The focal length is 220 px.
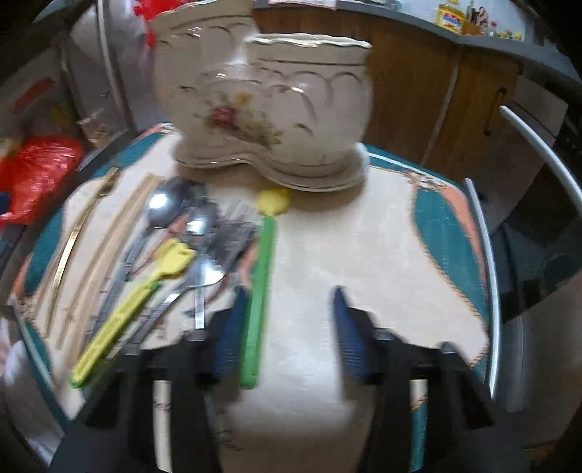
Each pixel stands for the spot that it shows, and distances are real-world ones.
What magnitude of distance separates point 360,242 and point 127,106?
0.575 m

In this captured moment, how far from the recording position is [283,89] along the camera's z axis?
0.103m

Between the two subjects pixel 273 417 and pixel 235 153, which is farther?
pixel 235 153

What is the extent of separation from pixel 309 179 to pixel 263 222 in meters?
0.045

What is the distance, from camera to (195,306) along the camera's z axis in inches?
4.77

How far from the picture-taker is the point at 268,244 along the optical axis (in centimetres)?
14.2

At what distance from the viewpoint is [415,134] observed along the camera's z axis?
0.811m

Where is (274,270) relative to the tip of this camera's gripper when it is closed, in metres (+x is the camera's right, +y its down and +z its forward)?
(-0.010, -0.017, 0.007)

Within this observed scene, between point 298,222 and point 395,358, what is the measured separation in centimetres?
11.2

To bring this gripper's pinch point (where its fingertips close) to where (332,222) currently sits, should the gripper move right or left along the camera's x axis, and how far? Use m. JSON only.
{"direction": "right", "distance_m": 0.031}

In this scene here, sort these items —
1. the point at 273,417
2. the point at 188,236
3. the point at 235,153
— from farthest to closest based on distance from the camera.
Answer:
the point at 235,153 → the point at 188,236 → the point at 273,417

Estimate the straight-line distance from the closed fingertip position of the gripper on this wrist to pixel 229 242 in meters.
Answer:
0.056

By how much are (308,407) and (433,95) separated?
104.4cm

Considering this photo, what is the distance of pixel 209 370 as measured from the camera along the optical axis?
2.61 inches

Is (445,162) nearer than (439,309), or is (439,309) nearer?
(439,309)

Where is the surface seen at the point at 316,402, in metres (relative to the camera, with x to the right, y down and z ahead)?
(0.014, 0.082, 0.090)

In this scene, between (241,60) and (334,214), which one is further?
(334,214)

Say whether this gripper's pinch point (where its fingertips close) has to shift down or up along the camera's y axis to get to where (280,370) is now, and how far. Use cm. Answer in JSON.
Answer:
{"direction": "down", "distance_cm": 3.1}

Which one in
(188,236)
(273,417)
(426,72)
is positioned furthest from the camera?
(426,72)

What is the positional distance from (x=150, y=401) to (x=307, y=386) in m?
0.075

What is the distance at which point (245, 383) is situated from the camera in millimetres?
94

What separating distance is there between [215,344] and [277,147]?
0.119 m

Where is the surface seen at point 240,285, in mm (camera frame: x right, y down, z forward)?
(-28, 28, 130)

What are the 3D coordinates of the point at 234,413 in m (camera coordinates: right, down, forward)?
(-0.027, 0.088, 0.085)

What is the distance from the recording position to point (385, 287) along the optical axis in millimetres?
128

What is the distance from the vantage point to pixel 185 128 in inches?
5.77

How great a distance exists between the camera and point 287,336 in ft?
0.366
